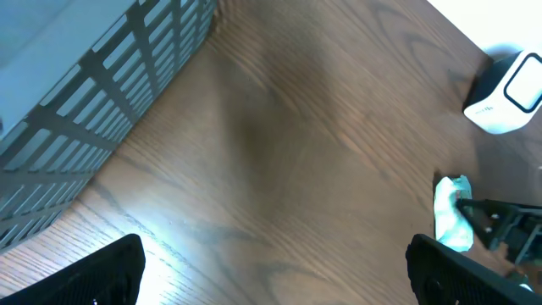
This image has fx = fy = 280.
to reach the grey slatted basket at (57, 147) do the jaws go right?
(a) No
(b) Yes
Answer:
(a) No
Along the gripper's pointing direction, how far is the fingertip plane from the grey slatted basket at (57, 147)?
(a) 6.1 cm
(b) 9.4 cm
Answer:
(b) 9.4 cm
